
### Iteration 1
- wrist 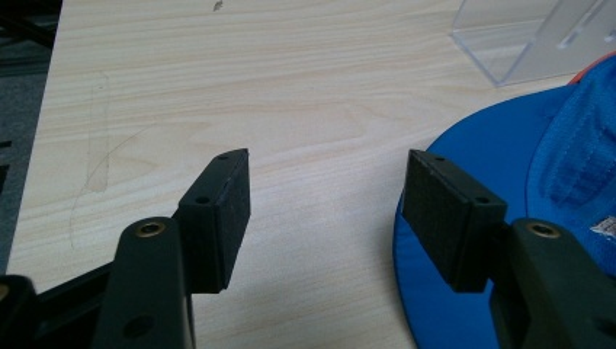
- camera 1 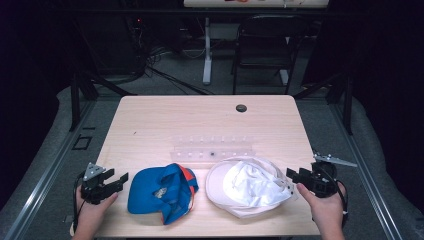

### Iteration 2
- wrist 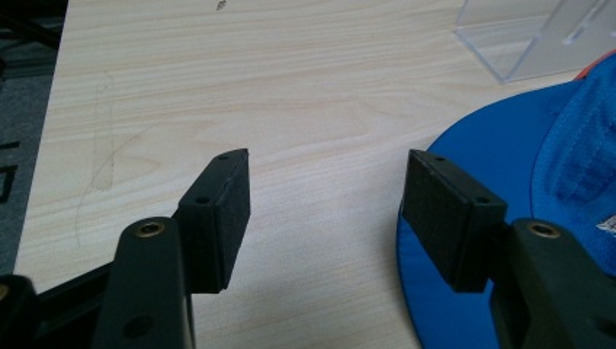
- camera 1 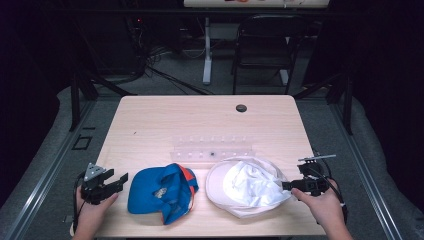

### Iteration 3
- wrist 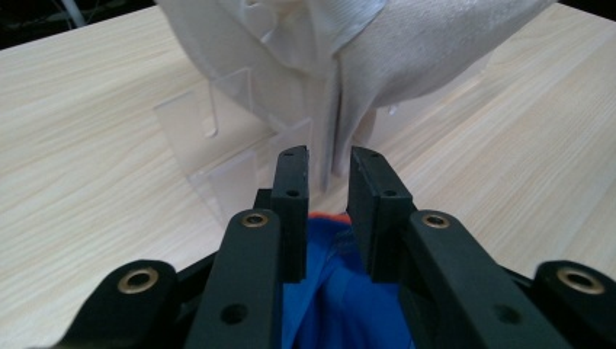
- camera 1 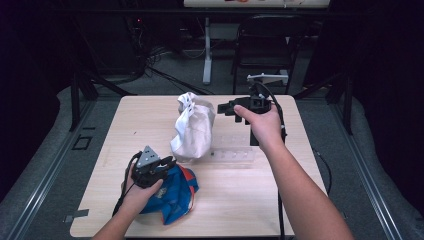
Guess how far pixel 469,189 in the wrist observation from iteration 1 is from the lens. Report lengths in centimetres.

8.1 cm

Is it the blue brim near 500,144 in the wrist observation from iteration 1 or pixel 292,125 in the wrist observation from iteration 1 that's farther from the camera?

pixel 292,125 in the wrist observation from iteration 1

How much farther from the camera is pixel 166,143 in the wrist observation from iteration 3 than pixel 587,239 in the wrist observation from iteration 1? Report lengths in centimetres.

10.8 cm

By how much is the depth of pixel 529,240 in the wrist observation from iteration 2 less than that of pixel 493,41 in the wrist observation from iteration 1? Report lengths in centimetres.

17.6 cm

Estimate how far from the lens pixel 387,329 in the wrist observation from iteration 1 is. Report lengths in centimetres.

12.7 cm

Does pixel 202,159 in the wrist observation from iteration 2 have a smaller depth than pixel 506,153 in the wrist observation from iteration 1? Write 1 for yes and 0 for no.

0

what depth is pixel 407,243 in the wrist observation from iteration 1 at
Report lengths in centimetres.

12.9 cm

